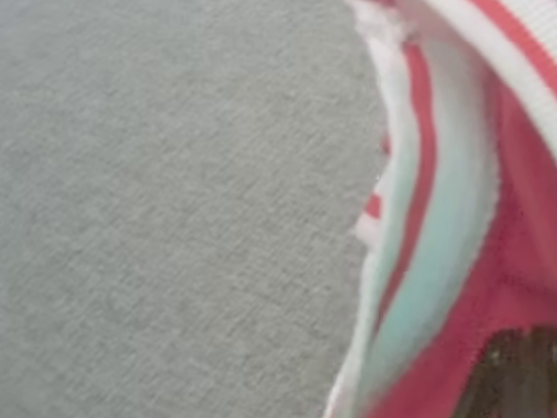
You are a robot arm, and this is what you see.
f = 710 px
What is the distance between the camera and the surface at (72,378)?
150mm

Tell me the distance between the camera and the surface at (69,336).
159mm

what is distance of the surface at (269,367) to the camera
132mm

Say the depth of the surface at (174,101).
213mm

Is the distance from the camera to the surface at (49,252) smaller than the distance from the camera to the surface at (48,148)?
yes

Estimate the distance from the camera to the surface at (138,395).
140mm

